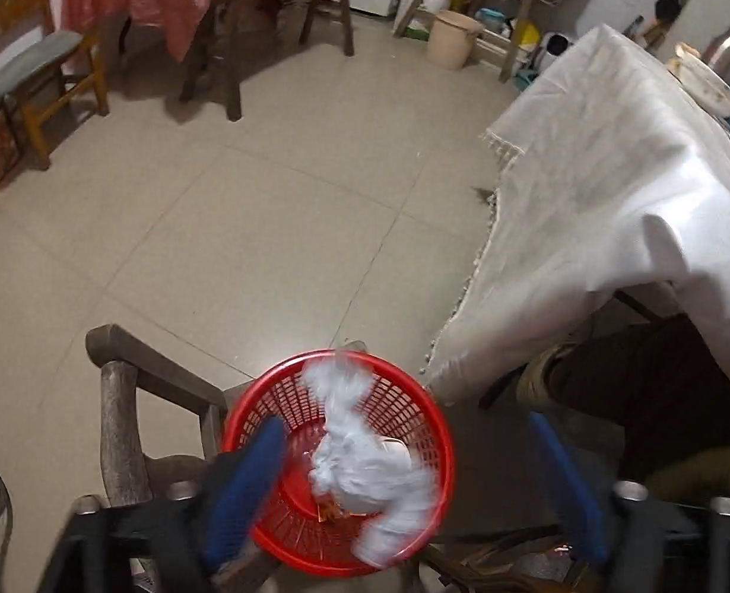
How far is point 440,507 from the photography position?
0.282 meters

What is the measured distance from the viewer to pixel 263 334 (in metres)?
0.791

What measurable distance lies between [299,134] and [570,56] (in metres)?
0.872

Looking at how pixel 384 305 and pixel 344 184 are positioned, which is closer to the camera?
pixel 384 305

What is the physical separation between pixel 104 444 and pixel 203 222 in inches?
32.48

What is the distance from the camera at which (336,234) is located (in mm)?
961

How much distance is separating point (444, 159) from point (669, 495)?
1207 mm

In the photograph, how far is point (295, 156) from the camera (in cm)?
109.0

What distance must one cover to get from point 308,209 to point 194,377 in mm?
693

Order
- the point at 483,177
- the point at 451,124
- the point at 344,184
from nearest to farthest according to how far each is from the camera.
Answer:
the point at 344,184, the point at 483,177, the point at 451,124

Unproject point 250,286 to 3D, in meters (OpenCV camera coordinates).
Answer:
(-0.273, -0.026, 0.844)

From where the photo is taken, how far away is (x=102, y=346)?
0.217 m

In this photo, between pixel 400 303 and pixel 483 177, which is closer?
pixel 400 303

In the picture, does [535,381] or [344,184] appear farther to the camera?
[344,184]

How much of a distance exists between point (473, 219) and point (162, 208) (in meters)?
0.931

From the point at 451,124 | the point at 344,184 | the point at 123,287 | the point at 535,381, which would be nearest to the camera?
the point at 535,381

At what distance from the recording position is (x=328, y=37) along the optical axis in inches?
64.64

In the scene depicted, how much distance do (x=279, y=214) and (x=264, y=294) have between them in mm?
248

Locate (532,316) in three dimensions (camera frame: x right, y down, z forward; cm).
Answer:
(10.9, 1.2, 22.1)

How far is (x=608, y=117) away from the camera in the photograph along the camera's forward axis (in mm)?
278

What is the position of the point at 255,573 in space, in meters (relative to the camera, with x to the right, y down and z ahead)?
(-0.123, 0.277, 0.283)

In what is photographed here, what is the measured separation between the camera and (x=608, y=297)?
158 mm

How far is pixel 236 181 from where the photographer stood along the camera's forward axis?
1.002 meters
